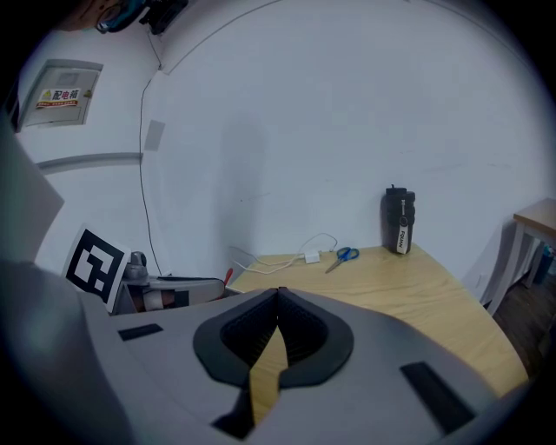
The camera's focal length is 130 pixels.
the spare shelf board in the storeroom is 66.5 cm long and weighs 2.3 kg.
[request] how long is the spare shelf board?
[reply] the spare shelf board is 66.5 cm long.
[request] Which is the more faraway one, the black bottle at (x=399, y=219) or point (x=261, y=149)?
[reply] Point (x=261, y=149)
[request] Which object has the greater depth, the white charger at (x=310, y=256) or point (x=174, y=145)?
[reply] Point (x=174, y=145)
[request] How much more distant than point (x=168, y=302) is point (x=288, y=217)?
[reply] About 361 mm
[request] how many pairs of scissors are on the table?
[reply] there's one pair of scissors on the table.
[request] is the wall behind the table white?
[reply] yes, the wall is white.
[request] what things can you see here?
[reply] i can see a wooden table, blue-handled scissors, a white adapter with a cable, a black bottle-like container, a black and white square marker, a panel with a yellow warning label on the wall, and the gripper's jaws.
